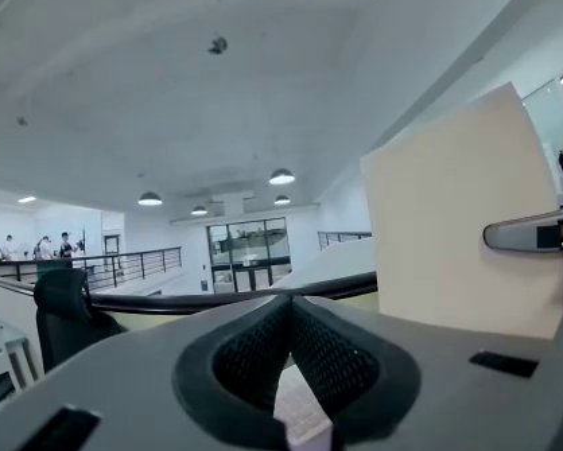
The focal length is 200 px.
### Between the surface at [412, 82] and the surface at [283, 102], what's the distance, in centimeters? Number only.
249.5

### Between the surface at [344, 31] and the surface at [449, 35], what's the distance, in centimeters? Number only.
161.4

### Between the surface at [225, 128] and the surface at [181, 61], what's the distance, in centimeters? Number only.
188.0

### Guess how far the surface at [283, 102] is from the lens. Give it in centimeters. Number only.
335.3

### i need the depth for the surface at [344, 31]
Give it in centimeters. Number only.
185.6

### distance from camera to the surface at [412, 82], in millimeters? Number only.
1396

